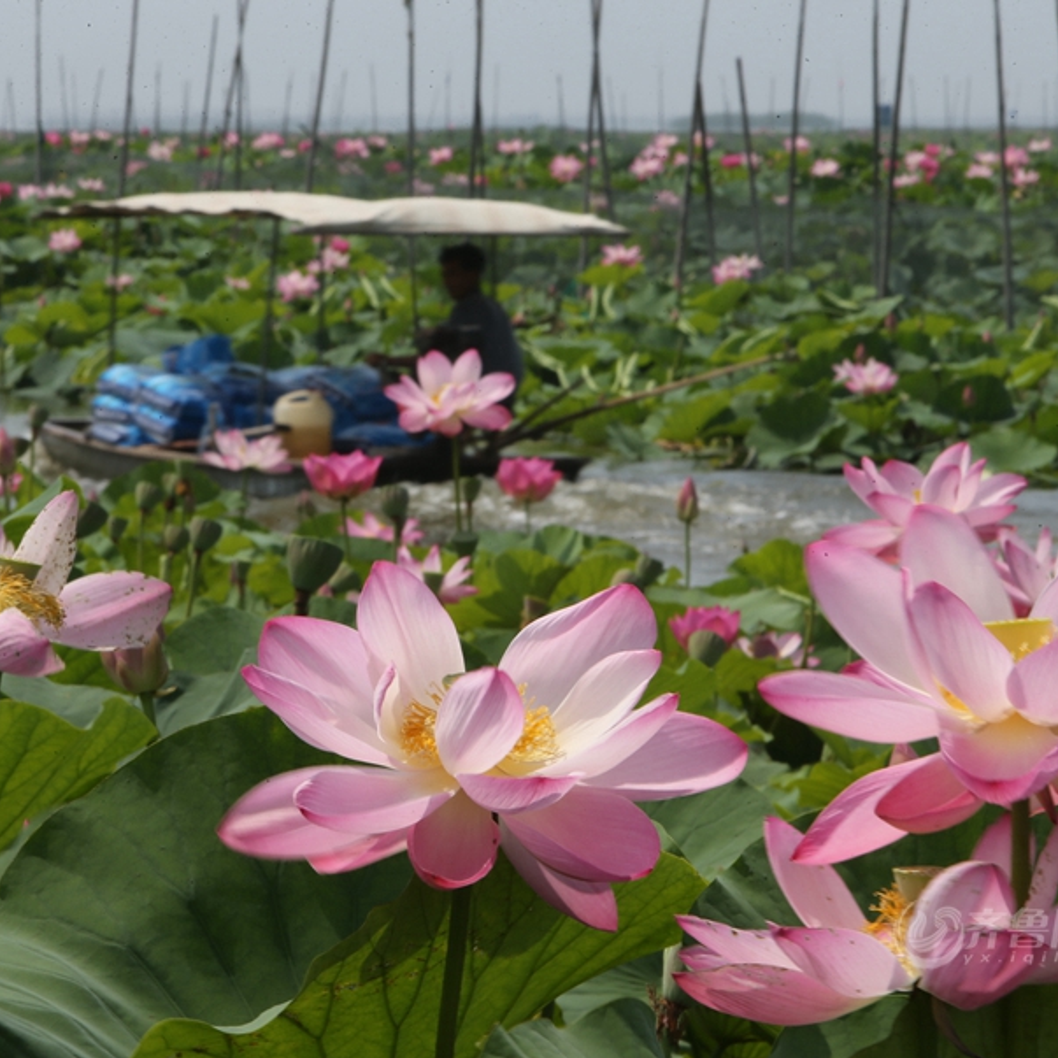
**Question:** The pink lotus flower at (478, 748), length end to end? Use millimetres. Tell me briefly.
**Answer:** It's 228 mm long.

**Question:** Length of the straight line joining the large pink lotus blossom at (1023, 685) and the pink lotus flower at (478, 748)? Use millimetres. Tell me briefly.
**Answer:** It comes to 253 mm.

